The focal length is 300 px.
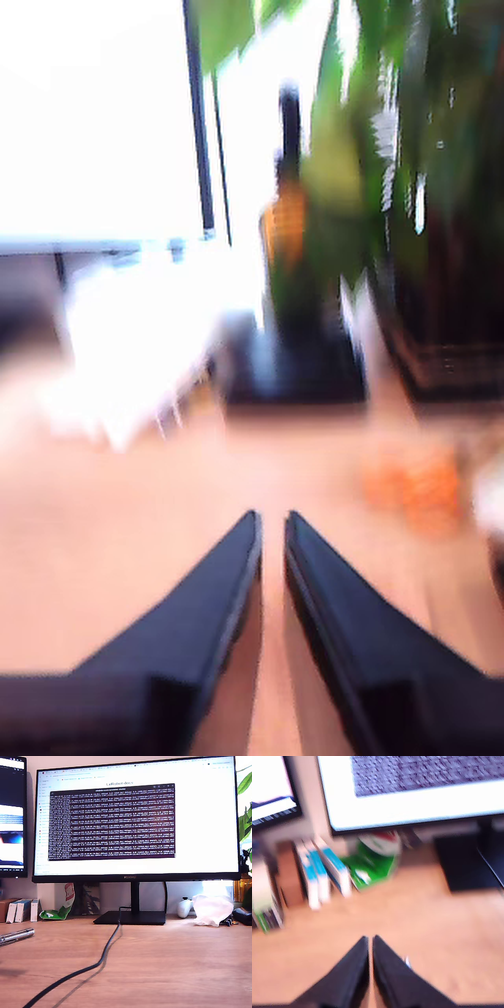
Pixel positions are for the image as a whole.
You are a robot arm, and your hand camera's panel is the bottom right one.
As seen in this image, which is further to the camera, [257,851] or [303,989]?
[257,851]

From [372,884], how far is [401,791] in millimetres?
174

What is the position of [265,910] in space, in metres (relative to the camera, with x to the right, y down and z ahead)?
(-0.165, 0.042, 0.437)

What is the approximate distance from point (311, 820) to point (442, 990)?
0.375 m

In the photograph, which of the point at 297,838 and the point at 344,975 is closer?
the point at 344,975

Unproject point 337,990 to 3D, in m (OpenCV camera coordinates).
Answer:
(-0.012, 0.031, 0.086)

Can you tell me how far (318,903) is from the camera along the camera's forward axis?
499mm

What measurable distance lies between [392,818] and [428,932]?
175mm

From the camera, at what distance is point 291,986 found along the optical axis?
0.384 meters

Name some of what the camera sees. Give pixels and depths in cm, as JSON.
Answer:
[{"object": "green packet", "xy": [375, 865], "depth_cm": 55.9}]

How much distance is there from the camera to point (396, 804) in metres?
0.437

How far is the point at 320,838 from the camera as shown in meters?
0.585

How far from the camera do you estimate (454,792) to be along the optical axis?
1.413 ft

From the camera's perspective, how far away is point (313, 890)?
0.483 meters

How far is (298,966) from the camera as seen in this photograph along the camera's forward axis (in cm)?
40.9

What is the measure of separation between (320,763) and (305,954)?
0.266 metres

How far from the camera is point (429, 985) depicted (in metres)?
0.090

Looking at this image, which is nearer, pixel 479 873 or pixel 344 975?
pixel 344 975
